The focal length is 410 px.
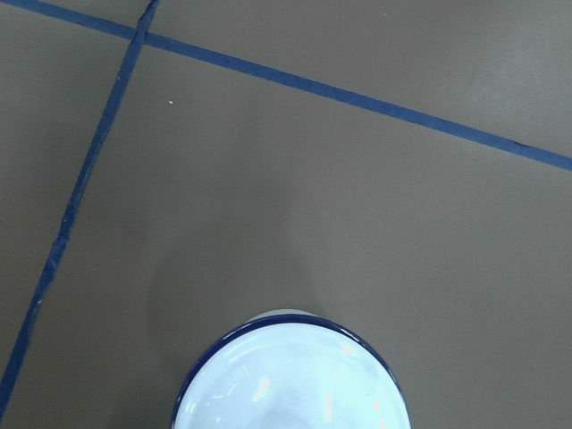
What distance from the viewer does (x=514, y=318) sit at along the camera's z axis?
0.972 ft

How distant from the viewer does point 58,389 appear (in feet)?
0.933

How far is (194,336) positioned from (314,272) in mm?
95

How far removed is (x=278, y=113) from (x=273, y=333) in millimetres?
181

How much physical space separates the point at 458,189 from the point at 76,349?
29.6cm

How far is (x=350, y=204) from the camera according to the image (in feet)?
0.998

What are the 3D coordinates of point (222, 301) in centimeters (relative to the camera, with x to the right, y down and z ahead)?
(-4.5, 6.1, 29.4)

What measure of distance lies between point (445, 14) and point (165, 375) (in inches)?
13.46

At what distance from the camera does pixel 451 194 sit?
0.306 m

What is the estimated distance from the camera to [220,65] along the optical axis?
1.033 ft

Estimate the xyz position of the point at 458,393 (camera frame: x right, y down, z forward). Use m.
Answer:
(0.120, 0.124, 0.289)

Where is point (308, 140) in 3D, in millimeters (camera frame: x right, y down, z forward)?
(17, -56, 309)

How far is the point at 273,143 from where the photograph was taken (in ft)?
1.013

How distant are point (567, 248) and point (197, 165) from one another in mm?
279

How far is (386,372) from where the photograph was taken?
185 millimetres

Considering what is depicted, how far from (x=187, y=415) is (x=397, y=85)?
0.863 ft

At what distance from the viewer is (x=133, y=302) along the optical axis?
29.3cm

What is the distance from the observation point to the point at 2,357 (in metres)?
0.286
